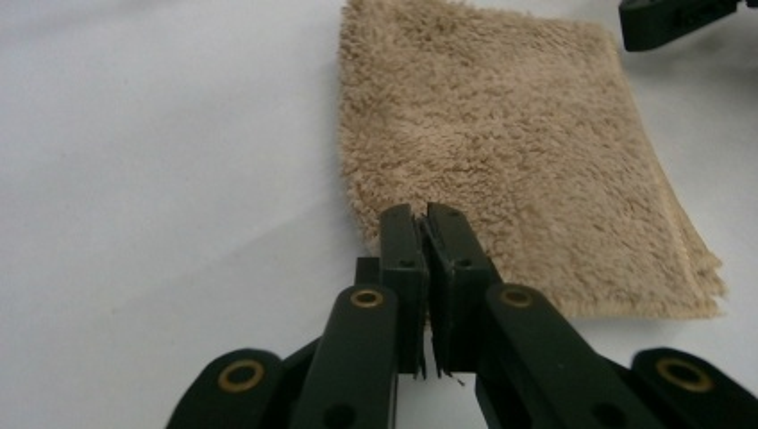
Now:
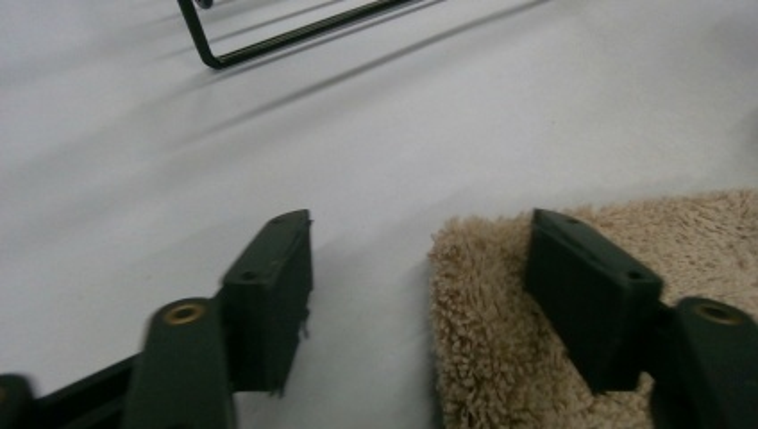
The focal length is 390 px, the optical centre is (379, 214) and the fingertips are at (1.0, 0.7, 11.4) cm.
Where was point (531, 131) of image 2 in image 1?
out of view
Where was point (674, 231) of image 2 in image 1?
[530, 38]
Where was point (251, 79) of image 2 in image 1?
out of view
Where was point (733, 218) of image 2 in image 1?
[576, 37]
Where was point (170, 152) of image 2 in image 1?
out of view
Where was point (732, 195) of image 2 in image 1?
[579, 23]
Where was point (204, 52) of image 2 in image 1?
out of view
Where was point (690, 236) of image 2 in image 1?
[542, 44]
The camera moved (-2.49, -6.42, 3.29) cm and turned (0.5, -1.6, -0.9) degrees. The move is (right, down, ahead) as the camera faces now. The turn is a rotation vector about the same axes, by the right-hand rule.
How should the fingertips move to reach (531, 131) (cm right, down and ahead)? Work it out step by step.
Same point in image 1: out of view, so can't triangulate
Depth ≈ 15.3 cm
Right of the camera = (x - centre x) × depth / focal length = (531 - 379) × 15.3 / 390 = 6.0 cm
Down from the camera = (y - centre y) × depth / focal length = (131 - 214) × 15.3 / 390 = -3.3 cm
From the fingertips = (right, down, depth) - fingertips = (6.0, -3.3, 15.3) - (1.0, 0.7, 11.4) = (5.0, -4.0, 3.9) cm
Between the fingers? no
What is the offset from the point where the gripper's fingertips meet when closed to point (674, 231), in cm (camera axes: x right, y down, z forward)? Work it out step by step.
Same point in image 1: (530, 38)
Lens distortion: small
With the camera's turn undone = (530, 38) rotated by (-0.5, 1.6, 0.9) degrees = (545, 43)
Disparity in y = 43 - 231 = -188 px
Pixels from centre = 43 - 214 = -171 px
Depth = (focal length × move down - pixels from centre × move ahead) / disparity = (390 × (-6.42) - (-171) × 3.29) / (-188) = (-2503.8 - (-562.59)) / (-188) = -1941.21 / (-188) = 10.3 cm
Right of the camera = (x - centre x) × depth / focal length = (674 - 379) × 10.3 / 390 = 7.8 cm
Down from the camera = (y - centre y) × depth / focal length = (231 - 214) × 10.3 / 390 = 0.4 cm
From the fingertips = (right, down, depth) - fingertips = (7.8, 0.4, 10.3) - (1.0, 0.7, 11.4) = (6.8, -0.3, -1.1) cm
Between the fingers? no
